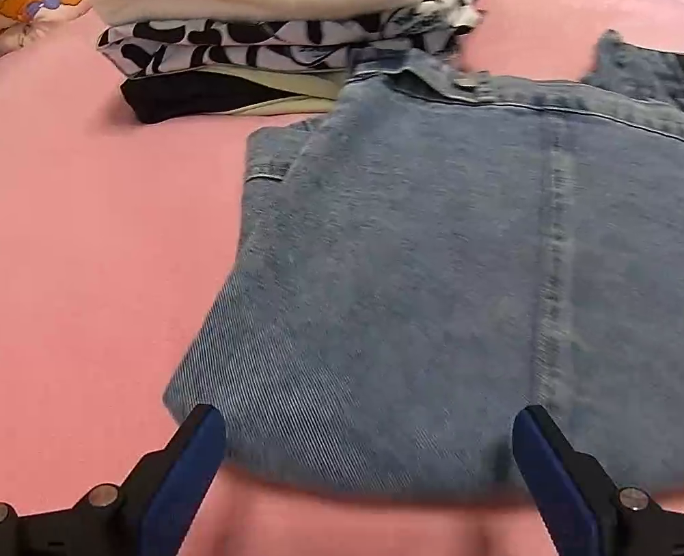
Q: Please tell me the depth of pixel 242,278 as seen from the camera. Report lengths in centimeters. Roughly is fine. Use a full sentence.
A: Looking through the camera, pixel 242,278 is about 18 centimeters away.
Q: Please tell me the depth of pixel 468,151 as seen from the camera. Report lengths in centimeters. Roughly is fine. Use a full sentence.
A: Looking through the camera, pixel 468,151 is about 22 centimeters away.
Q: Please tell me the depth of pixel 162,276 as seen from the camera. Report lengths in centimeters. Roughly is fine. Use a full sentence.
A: Looking through the camera, pixel 162,276 is about 21 centimeters away.
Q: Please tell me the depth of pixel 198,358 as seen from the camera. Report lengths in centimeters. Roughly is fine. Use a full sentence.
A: Looking through the camera, pixel 198,358 is about 16 centimeters away.
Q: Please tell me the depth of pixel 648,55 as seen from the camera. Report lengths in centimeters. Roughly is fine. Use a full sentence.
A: Looking through the camera, pixel 648,55 is about 27 centimeters away.
